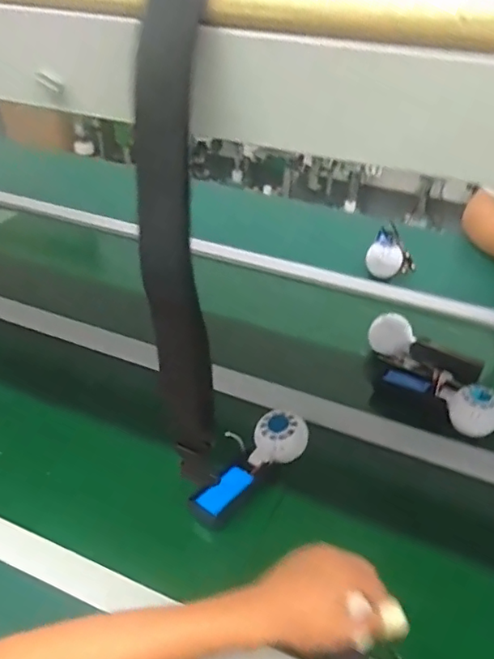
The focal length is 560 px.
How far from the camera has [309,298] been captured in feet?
2.859

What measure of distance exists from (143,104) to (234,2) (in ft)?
0.169

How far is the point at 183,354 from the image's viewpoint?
0.306m

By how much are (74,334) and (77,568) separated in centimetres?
44.6

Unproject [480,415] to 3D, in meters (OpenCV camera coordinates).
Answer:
(0.296, 0.109, 0.689)

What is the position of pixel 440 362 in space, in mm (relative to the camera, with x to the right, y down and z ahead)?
(288, 51, 824)

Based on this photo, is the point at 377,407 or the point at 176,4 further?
the point at 377,407

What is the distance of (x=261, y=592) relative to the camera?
0.457 meters

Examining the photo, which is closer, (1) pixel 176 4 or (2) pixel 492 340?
(1) pixel 176 4

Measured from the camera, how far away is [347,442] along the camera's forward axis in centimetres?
84.7

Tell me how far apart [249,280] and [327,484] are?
33.3 centimetres

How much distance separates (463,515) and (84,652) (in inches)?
22.93

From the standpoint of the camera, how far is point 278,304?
86.9 centimetres

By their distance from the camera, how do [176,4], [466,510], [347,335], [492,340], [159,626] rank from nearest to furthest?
[176,4]
[159,626]
[466,510]
[347,335]
[492,340]

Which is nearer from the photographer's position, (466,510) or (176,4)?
(176,4)

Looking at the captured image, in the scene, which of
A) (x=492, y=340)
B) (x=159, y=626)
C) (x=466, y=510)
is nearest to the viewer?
(x=159, y=626)

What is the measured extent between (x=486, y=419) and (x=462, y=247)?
1.748 ft

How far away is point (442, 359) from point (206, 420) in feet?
1.886

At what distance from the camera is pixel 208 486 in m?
0.617

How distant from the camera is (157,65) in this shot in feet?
0.784

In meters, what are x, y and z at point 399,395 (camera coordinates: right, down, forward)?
(0.218, 0.095, 0.786)

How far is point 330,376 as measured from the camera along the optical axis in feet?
2.904

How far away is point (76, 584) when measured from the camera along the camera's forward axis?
0.932m
